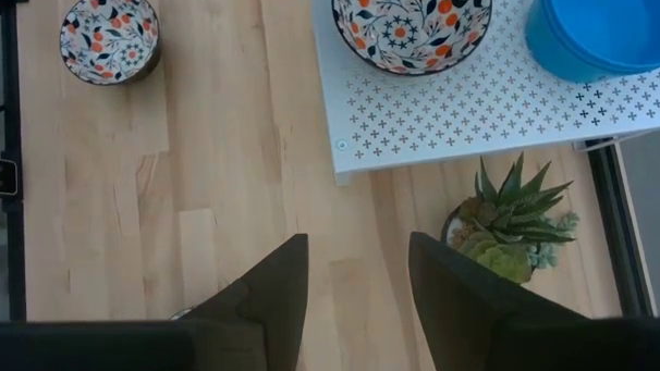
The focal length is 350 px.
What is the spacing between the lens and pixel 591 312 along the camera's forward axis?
1.379 feet

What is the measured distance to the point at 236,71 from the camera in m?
0.462

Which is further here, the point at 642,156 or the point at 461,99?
the point at 642,156

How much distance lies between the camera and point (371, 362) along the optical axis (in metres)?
0.420

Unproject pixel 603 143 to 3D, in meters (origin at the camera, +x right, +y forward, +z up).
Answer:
(0.331, 0.425, 0.051)

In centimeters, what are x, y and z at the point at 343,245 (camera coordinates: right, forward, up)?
(1.6, 43.5, -7.4)

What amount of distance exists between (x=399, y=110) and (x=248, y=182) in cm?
22.0

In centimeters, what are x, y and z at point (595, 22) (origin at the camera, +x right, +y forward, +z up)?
(23.1, 30.6, 14.2)

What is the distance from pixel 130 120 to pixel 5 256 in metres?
0.231

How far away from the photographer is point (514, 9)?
1.059 feet

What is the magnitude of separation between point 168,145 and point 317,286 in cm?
26.3

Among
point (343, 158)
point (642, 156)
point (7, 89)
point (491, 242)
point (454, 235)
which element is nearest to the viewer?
point (343, 158)

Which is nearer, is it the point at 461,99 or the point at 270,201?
the point at 461,99

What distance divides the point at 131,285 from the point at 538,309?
48.1cm

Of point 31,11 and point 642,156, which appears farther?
point 31,11

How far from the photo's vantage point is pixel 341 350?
0.422 metres

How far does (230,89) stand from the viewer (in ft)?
1.508

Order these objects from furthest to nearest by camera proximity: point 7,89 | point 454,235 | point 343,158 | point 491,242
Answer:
point 7,89, point 454,235, point 491,242, point 343,158

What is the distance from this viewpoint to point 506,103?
0.314 m

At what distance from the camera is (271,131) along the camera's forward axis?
45.3cm

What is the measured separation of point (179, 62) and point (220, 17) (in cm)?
8.2

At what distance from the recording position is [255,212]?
0.442m

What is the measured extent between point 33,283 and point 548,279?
63.9 centimetres
